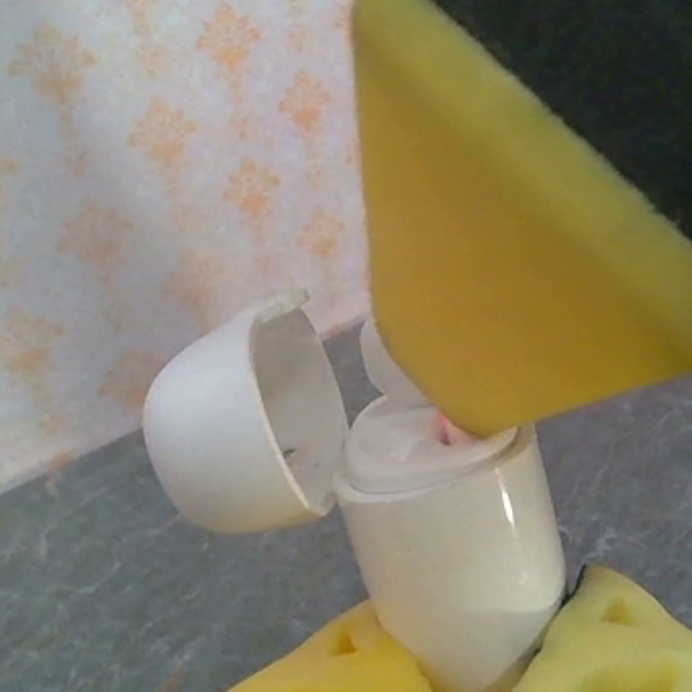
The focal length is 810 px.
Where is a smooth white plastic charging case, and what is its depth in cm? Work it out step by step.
Pixel: (460, 541)
Edges: (189, 347), (549, 615)
Size in pixels = √((549 − 189)² + (615 − 347)²) = 449 px
Real size ≈ 4.2 cm
Depth = focal length × real size / size in pixels = 810 × 4.2 / 449 = 7.6 cm
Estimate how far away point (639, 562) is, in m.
0.498
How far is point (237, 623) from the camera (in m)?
0.464
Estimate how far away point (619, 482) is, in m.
0.569
